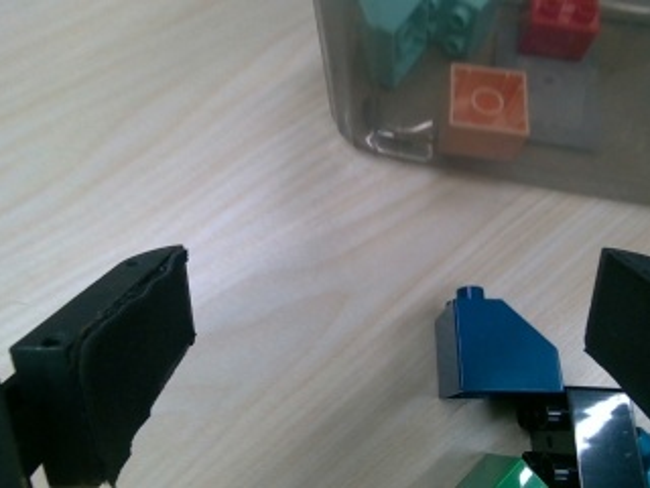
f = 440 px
[request] Is the point at (94,218) further away from the camera than the glossy dark blue sloped brick @ (492,350)? True or false?
[reply] True.
[request] What is the distance between the camera and the point at (45,240) in cm? Roughly is fine.
[reply] Approximately 19 centimetres.
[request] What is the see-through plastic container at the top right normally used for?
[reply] It is normally used for storing or carrying small items.
[request] Along the camera's optical axis, how much farther is the point at (516,196) than the point at (551,397) in cm? Roughly is fine.
[reply] Around 6 centimetres, I think.
[request] What's the straight distance from the point at (516,196) over to the glossy dark blue sloped brick @ (492,350) in cm? Roughly is fine.
[reply] Estimated: 8 centimetres.
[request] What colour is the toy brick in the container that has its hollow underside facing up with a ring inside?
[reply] That brick is orange.
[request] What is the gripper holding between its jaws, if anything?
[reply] The gripper is holding nothing between its open jaws.
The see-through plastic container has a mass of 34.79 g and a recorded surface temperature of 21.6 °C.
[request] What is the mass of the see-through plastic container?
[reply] The mass of the see-through plastic container is 34.79 g.
